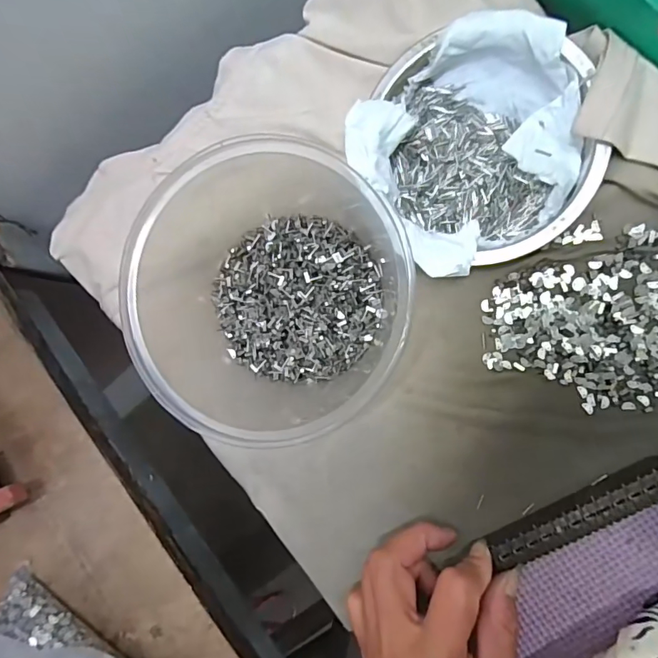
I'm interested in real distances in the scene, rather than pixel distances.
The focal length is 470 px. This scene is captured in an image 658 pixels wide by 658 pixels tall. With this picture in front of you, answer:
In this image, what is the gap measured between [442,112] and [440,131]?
11 millimetres

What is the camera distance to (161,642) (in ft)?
0.90

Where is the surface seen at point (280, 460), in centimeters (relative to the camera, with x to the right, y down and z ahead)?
(-3.0, 8.0, 28.6)

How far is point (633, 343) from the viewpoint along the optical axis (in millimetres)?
240

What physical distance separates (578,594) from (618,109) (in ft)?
0.81

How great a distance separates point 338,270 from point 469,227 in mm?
75

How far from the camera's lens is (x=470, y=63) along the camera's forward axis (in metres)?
0.26

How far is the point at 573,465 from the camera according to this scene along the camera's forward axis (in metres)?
0.25

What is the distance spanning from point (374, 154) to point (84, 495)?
261mm

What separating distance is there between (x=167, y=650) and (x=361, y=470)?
0.507 feet

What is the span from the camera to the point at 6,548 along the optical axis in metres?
0.30

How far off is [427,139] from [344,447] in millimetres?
185

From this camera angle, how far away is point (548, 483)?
25.4 cm

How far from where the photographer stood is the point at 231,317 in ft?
0.93

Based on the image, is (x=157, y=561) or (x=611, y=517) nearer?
(x=611, y=517)

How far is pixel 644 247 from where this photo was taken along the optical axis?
241 mm

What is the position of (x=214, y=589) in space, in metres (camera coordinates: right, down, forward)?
(-0.070, 0.159, 0.285)

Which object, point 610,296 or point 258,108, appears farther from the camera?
point 258,108

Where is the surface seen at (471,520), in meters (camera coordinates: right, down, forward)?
(0.080, 0.107, 0.261)

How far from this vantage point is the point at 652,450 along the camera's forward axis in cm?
23.9
